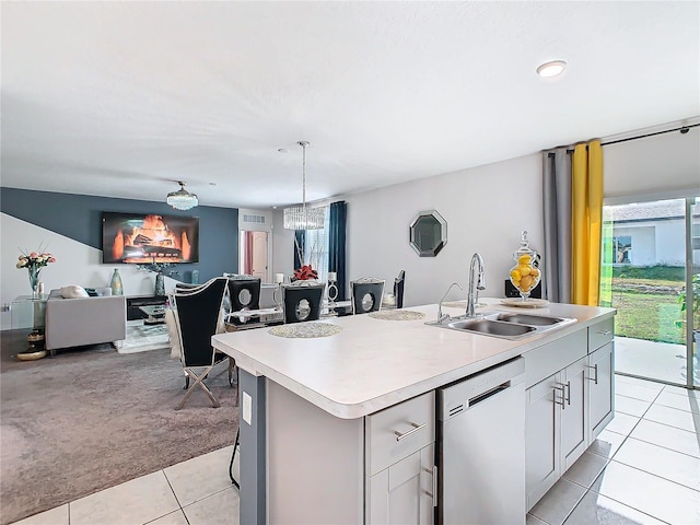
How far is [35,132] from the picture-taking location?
3.27 m

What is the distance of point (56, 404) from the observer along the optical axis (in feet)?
9.68

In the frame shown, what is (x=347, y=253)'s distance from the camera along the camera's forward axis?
6.69 meters

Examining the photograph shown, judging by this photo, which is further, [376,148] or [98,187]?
[98,187]

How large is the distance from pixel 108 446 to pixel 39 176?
4867 mm

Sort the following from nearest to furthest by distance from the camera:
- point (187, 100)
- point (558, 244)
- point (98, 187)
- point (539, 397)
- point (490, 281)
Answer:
point (539, 397) → point (187, 100) → point (558, 244) → point (490, 281) → point (98, 187)

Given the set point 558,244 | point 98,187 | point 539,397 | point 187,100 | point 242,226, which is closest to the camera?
point 539,397

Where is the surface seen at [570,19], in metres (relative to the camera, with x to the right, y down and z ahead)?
(1.14, -1.26, 1.77)

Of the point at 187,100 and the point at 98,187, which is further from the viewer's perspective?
the point at 98,187

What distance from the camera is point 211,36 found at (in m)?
1.89

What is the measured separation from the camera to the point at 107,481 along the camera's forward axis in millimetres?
1932

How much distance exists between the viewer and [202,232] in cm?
803

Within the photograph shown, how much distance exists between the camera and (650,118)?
3.07 meters

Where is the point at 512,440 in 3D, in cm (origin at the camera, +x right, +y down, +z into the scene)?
(64, 70, 135)

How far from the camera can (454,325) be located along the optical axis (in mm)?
1923

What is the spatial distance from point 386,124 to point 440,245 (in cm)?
240

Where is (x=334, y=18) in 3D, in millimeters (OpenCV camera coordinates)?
(-81, -1250, 1744)

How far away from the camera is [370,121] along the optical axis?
3.09 m

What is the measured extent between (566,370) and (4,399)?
447 cm

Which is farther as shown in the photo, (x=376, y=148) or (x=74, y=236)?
(x=74, y=236)

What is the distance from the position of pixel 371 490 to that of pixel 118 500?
1.68m

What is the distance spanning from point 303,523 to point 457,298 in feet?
13.5

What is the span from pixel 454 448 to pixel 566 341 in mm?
1063
